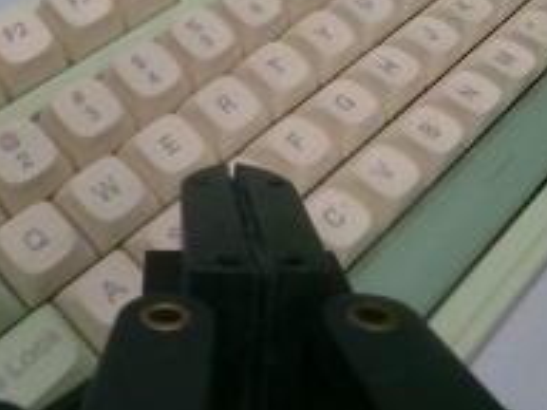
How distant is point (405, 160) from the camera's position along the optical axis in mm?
153

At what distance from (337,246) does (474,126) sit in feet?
0.178

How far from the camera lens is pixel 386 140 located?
15.8 cm

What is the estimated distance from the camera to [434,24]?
0.594ft

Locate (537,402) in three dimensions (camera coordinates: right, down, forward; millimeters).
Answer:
(61, 47, 160)

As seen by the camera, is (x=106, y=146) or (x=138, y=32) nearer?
(x=106, y=146)

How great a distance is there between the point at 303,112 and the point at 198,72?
0.092ft

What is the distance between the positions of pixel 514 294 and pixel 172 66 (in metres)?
0.094

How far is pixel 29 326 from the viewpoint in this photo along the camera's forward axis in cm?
11.4

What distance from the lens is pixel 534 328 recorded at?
0.171 metres

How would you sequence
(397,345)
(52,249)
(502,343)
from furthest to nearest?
(502,343), (52,249), (397,345)

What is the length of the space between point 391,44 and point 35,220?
109 millimetres

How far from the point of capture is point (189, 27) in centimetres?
15.5

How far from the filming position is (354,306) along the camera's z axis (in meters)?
0.071

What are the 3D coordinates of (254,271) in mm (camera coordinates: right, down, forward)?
(-2, 8, 73)

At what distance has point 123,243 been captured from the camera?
0.432 ft

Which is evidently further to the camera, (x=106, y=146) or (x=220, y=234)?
(x=106, y=146)

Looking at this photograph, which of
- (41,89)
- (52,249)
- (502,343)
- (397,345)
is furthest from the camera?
(502,343)

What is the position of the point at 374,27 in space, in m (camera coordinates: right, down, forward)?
(0.027, -0.049, 0.176)

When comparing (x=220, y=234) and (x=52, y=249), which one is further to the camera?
(x=52, y=249)

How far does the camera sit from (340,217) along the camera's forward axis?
141 mm

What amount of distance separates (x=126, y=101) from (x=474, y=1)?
0.109 m

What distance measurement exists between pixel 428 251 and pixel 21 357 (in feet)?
0.291
